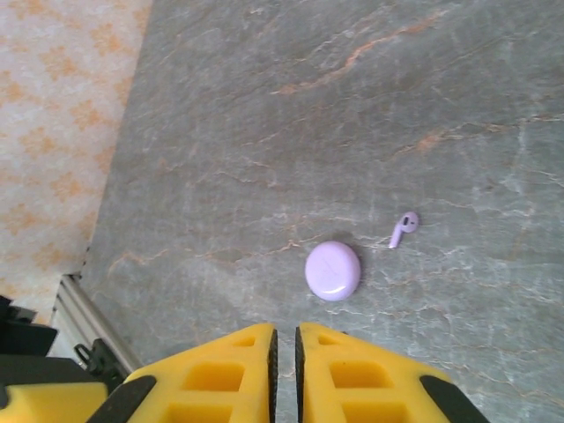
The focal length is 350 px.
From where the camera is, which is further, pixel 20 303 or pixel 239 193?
pixel 20 303

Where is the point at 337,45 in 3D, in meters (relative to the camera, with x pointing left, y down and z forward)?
(-0.051, -0.158, 0.332)

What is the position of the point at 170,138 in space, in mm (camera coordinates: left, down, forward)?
(168, -102, 503)

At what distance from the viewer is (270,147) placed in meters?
0.371

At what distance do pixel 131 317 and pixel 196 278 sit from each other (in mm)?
163

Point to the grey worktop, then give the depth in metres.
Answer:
(352, 106), 0.312 metres

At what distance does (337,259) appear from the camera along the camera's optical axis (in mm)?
280

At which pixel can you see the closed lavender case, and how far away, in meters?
(332, 270), 0.280 meters

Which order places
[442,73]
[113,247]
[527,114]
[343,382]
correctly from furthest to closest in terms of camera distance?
[113,247] → [442,73] → [527,114] → [343,382]

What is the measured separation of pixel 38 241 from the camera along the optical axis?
647 millimetres

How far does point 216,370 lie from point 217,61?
45.2 cm

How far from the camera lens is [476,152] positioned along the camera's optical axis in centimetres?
24.3

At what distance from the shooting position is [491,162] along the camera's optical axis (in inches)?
9.29

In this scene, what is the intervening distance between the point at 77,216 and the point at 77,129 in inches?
6.72

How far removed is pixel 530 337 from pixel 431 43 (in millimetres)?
223

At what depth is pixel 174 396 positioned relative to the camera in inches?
2.27

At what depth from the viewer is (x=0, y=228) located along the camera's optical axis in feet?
1.966

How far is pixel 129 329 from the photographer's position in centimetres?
50.8

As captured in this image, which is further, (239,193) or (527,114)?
(239,193)
